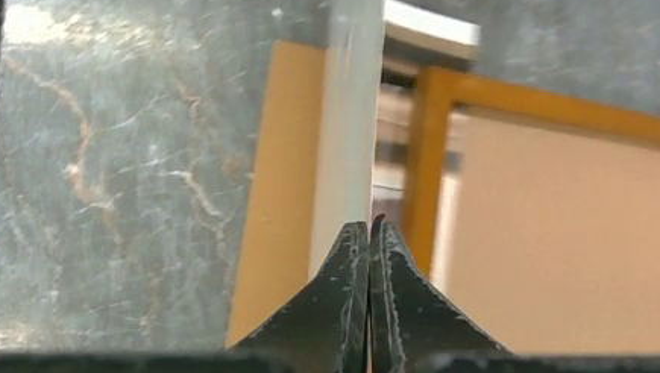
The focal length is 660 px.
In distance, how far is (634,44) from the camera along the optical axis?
0.53m

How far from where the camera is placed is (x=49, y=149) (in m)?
0.40

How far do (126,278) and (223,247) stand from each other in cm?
6.0

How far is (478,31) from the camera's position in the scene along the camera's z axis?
485 millimetres

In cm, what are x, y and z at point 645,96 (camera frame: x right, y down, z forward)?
(26.7, -7.6, 53.3)

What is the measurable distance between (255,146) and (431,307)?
348 millimetres

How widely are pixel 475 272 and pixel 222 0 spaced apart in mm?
259

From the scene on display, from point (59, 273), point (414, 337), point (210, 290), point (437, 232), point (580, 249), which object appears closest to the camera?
point (414, 337)

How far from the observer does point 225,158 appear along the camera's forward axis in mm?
427

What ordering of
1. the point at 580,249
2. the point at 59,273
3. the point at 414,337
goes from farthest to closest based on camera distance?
the point at 580,249, the point at 59,273, the point at 414,337

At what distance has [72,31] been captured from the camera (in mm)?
400

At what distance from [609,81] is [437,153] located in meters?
0.19

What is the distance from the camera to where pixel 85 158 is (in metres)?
0.40

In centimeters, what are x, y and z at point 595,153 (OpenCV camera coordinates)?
(21.2, -2.6, 50.8)

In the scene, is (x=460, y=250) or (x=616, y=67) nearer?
(x=460, y=250)

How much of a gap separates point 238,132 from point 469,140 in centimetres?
16.7

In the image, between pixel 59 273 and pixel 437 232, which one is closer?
pixel 59 273

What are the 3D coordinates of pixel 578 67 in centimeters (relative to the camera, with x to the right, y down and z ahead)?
(20.1, -9.6, 51.2)

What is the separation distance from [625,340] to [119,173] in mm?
404

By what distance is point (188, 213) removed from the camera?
42.0cm

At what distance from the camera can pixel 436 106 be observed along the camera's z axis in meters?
0.44

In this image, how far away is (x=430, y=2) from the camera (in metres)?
0.47

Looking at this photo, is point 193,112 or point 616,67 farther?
point 616,67
